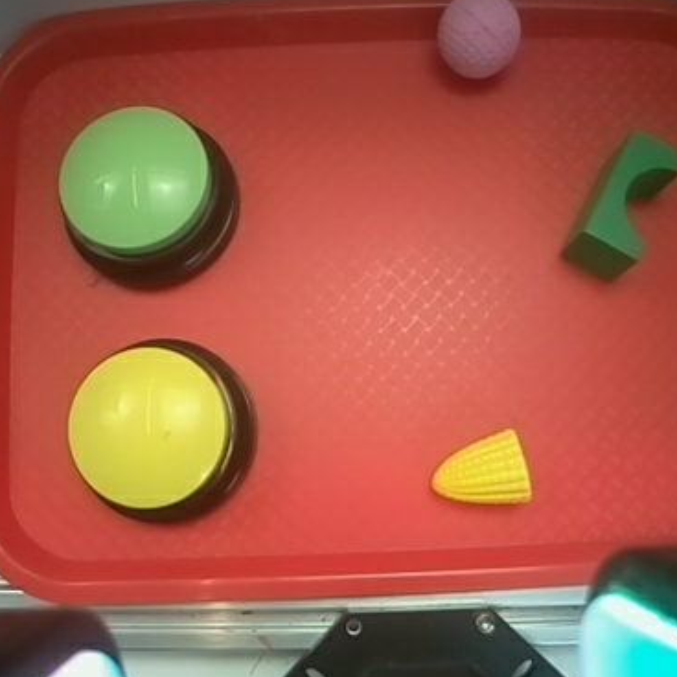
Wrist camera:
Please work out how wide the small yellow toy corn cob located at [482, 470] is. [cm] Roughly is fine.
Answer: 3
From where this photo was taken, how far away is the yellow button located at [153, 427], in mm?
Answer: 257
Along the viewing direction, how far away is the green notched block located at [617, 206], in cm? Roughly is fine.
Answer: 28
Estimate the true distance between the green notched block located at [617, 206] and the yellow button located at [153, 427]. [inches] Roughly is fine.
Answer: 9
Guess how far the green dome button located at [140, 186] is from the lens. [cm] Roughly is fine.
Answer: 27
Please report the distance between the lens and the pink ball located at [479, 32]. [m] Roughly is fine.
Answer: 0.29
